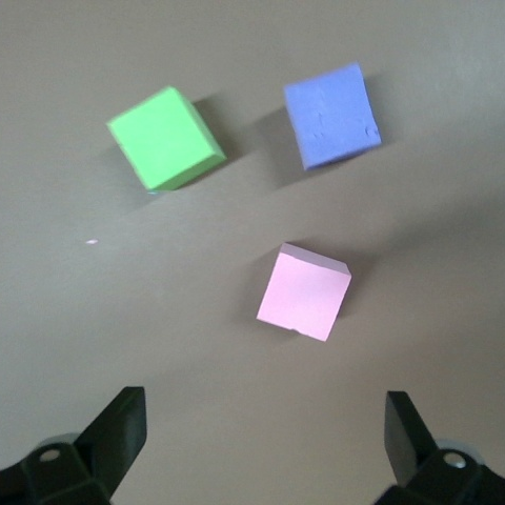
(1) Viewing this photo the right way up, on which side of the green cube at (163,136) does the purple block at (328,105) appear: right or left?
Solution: Right
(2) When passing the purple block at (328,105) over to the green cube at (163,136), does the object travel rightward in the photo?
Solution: No
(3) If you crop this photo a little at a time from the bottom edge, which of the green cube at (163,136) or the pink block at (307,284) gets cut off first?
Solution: The pink block
